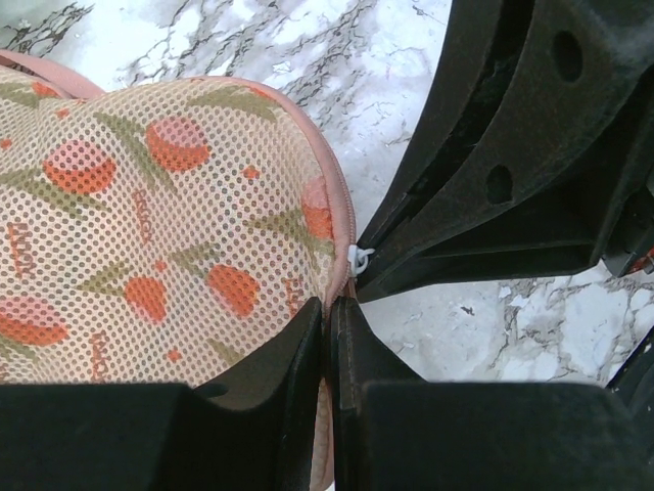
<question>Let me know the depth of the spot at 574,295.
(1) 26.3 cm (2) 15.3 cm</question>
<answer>1</answer>
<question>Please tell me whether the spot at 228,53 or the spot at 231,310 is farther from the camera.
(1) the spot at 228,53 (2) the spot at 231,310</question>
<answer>1</answer>
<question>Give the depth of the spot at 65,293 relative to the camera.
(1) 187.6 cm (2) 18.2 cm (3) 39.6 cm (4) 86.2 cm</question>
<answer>2</answer>
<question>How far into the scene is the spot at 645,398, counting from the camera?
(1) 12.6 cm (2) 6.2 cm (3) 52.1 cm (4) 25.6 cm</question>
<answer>4</answer>
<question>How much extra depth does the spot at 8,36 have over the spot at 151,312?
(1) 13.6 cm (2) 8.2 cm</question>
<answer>2</answer>
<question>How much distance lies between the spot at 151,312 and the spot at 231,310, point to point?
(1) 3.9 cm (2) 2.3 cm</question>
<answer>1</answer>
